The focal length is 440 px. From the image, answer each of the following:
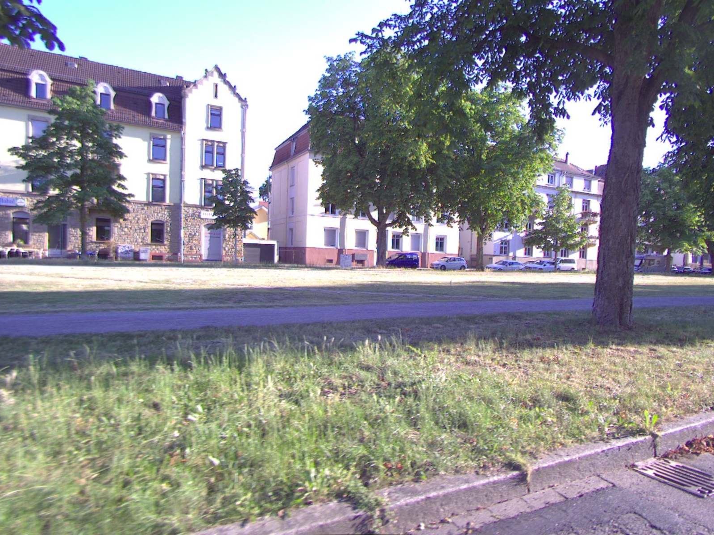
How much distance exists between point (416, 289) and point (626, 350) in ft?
30.7

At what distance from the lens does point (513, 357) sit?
19.3ft

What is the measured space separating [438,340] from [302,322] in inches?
99.2

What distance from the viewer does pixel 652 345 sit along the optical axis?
6857 millimetres

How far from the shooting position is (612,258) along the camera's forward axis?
321 inches

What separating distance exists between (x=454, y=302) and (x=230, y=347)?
23.5ft

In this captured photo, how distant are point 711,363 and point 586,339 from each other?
164 centimetres

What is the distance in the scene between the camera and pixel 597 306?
327 inches

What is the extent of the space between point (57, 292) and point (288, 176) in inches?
1579

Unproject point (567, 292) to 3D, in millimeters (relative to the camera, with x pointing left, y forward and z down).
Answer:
(-8224, 16912, 930)

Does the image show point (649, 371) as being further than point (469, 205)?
No

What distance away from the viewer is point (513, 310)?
10139 mm

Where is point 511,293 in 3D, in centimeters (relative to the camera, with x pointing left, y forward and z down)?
(-551, 1553, 90)

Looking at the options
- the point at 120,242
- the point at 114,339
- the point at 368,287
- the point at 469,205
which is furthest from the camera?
the point at 120,242

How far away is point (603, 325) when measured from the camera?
8073 millimetres

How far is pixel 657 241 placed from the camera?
50.8 metres

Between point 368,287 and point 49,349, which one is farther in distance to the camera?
point 368,287

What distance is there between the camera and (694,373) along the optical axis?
5496 mm

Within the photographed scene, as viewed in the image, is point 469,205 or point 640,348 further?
point 469,205

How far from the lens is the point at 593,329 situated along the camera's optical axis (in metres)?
7.78

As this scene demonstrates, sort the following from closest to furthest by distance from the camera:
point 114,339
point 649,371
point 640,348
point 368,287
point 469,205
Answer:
point 649,371 < point 114,339 < point 640,348 < point 368,287 < point 469,205

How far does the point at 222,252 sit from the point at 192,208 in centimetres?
462

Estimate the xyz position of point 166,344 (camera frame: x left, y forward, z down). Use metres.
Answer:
(2.57, 5.99, 1.01)
